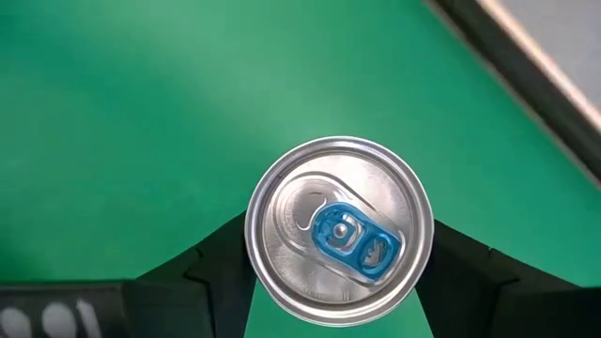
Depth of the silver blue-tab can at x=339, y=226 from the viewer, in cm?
About 9.0 centimetres from the camera.
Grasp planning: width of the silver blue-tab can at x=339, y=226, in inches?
Probably around 2.0 inches.
